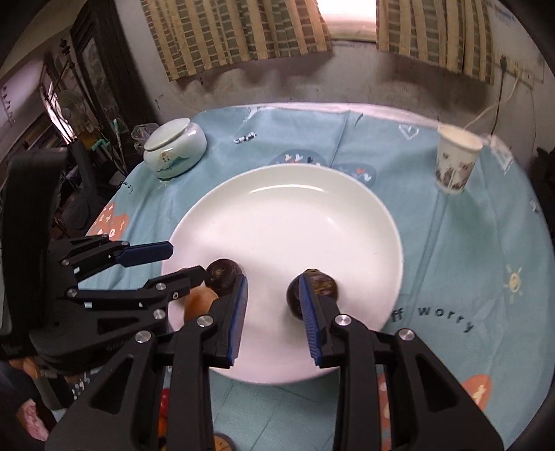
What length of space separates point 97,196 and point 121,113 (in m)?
0.879

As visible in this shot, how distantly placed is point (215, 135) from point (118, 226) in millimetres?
285

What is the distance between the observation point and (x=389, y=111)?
0.365 meters

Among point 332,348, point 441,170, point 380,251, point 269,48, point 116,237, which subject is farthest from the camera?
point 269,48

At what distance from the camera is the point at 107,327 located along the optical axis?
73 mm

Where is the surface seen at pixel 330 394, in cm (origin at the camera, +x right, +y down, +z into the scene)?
(4.8, 14.5, 13.8)

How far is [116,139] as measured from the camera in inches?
49.16

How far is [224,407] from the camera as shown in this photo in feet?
0.470

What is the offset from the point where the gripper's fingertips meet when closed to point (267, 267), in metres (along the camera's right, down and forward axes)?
(-0.009, 0.007, 0.096)

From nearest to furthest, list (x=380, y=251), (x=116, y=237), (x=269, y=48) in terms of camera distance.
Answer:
(x=380, y=251) → (x=116, y=237) → (x=269, y=48)

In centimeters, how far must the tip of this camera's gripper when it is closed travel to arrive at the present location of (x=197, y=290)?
8.5

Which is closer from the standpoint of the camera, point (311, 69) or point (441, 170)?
point (441, 170)

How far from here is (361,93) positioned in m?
0.726

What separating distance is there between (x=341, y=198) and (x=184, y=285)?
193 mm

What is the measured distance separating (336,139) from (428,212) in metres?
0.197

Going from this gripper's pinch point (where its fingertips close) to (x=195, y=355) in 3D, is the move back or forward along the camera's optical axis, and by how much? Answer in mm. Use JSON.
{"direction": "back", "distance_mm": 69}

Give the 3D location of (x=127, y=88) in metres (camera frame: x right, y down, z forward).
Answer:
(-0.994, -0.929, 0.949)

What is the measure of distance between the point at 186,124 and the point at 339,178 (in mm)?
302

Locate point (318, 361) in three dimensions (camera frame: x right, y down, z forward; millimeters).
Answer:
(16, 50, 66)

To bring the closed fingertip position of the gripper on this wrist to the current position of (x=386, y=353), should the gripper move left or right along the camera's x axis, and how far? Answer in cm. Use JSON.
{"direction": "right", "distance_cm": 4.1}

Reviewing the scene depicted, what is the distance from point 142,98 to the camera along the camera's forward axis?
1083 mm

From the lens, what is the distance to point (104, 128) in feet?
4.058

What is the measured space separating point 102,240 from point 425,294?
0.308 m

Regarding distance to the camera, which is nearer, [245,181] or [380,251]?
[380,251]

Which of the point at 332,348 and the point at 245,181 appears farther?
the point at 245,181

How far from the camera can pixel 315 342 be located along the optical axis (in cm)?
7.3

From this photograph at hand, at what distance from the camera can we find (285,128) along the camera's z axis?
1.287 ft
